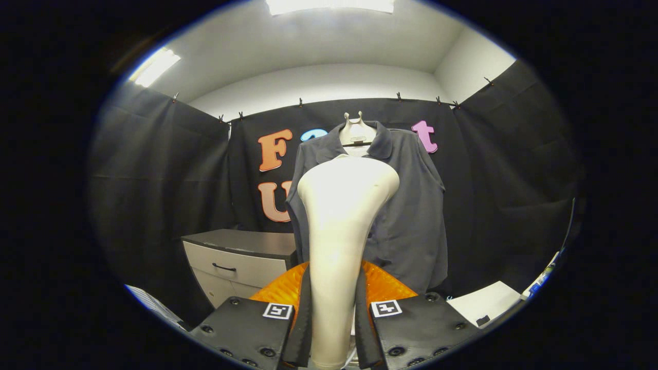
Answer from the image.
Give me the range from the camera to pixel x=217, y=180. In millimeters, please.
The camera is 1076 millimeters from pixel x=217, y=180.

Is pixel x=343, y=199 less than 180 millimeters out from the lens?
yes

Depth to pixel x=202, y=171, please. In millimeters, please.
Roughly 932 millimeters from the viewpoint.

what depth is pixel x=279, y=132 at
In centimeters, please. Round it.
It's 118 centimeters away.

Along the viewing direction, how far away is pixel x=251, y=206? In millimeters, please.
The camera is 1203 millimeters from pixel x=251, y=206.

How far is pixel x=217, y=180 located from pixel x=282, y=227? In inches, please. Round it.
About 26 inches, straight-line.

